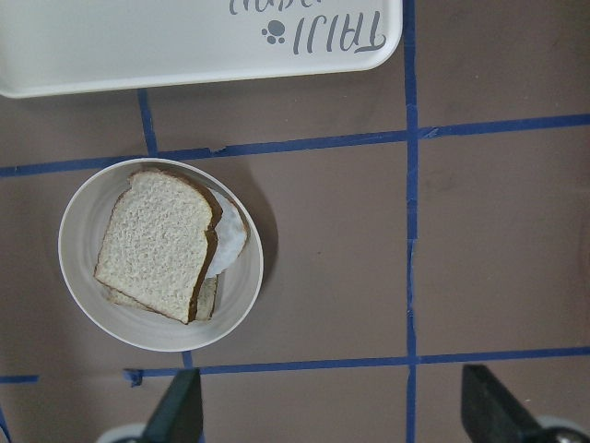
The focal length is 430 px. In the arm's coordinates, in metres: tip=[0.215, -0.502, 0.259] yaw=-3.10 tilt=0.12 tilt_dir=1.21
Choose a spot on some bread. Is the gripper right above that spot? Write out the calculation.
Bread: at (159, 248)
Where the gripper would land: (321, 220)
Error right in the image: about -0.149 m
Error up in the image: about -0.014 m
Image right, in the arm's axes = (cos(yaw), sin(yaw)) = (cos(-3.10), sin(-3.10)) = (-0.999, -0.042)
Image up, in the arm's axes = (-sin(yaw), cos(yaw)) = (0.042, -0.999)
Move = error right * image right + error up * image up = -0.149 * (-0.999, -0.042) + (-0.014) * (0.042, -0.999) = (0.148, 0.020) m
Target = tip + move = (0.215, -0.502) + (0.148, 0.020) = (0.363, -0.482) m
Length of the move = sqrt(0.148^2 + 0.020^2) = 0.149 m
Lined up (within 0.02 m)? 0.149 >= 0.02, so no
